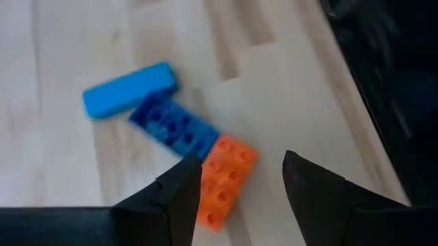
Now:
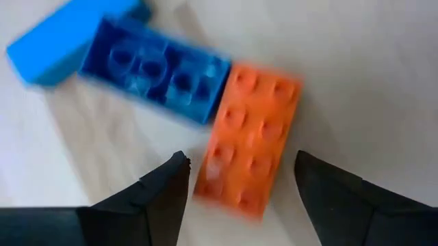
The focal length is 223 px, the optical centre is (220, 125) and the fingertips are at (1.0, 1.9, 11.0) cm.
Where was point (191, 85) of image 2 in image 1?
[192, 141]
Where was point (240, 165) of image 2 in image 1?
[212, 195]
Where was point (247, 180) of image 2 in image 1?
[214, 205]
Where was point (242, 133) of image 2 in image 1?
[217, 176]
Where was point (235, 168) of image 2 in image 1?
[209, 197]
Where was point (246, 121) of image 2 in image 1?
[221, 169]
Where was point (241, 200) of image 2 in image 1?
[208, 218]
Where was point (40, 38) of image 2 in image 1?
[107, 92]
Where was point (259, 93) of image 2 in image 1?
[231, 155]
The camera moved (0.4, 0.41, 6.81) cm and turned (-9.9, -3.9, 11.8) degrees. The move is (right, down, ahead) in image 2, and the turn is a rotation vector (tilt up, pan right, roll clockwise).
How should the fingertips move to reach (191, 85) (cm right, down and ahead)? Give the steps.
In image 1: (192, 141)
Lens distortion: small
With the camera's turn undone = (192, 141) rotated by (9.9, 3.9, -11.8) degrees = (207, 106)
Parallax in y = 106 - 85 = 21 px
Pixels from centre = 106 - 125 = -19 px
Depth = (focal length × move down - pixels from centre × move ahead) / parallax = (223 × 0.41 - (-19) × 6.81) / 21 = (91.43 - (-129.39)) / 21 = 220.82 / 21 = 10.5 cm
Right of the camera = (x - centre x) × depth / focal length = (191 - 220) × 10.5 / 223 = -1.4 cm
Down from the camera = (y - centre y) × depth / focal length = (85 - 125) × 10.5 / 223 = -1.9 cm
From the fingertips = (right, down, depth) - fingertips = (-1.4, -1.9, 10.5) - (1.0, 1.9, 11.0) = (-2.4, -3.8, -0.5) cm
Between the fingers? no
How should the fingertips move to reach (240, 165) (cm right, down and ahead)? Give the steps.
In image 1: (212, 195)
Lens distortion: small, but there's too little parallax to triangulate reliably
Depth by eye ≈ 9.2 cm
Right of the camera = (x - centre x) × depth / focal length = (240 - 220) × 9.2 / 223 = 0.8 cm
Down from the camera = (y - centre y) × depth / focal length = (165 - 125) × 9.2 / 223 = 1.7 cm
From the fingertips = (right, down, depth) - fingertips = (0.8, 1.7, 9.2) - (1.0, 1.9, 11.0) = (-0.2, -0.2, -1.8) cm
Between the fingers? yes
